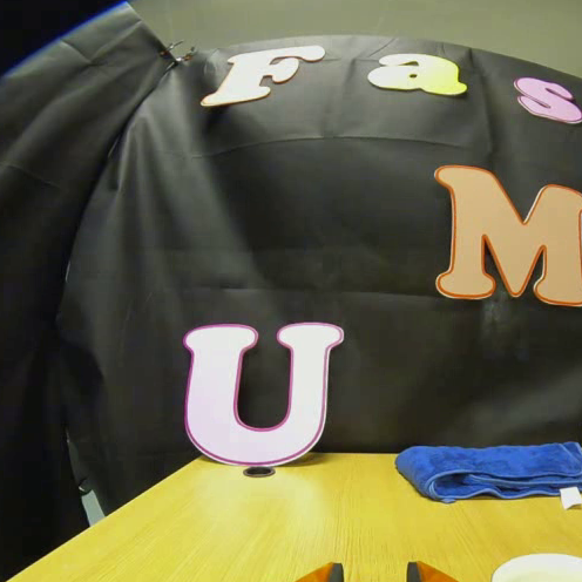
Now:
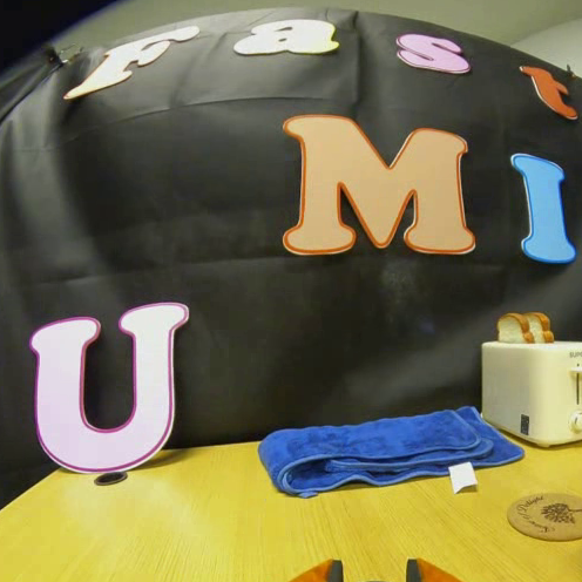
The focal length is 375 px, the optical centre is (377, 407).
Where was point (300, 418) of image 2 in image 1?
[430, 437]
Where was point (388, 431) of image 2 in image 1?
[509, 456]
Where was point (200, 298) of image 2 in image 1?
[354, 323]
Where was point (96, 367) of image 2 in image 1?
[251, 372]
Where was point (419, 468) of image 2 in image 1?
[537, 488]
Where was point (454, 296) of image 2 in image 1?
[570, 343]
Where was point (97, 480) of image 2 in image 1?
[245, 472]
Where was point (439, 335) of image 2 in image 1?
[554, 376]
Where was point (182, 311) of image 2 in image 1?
[338, 333]
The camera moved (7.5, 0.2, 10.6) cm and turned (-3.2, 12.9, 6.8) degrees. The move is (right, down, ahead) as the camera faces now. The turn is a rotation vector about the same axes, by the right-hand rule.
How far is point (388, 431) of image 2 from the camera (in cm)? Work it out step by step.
Same point in image 1: (509, 456)
Lens distortion: too large to triangulate
Depth by eye ≈ 52.6 cm
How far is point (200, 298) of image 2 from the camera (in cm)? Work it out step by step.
Same point in image 1: (354, 323)
Lens distortion: too large to triangulate
Depth by eye ≈ 53.3 cm
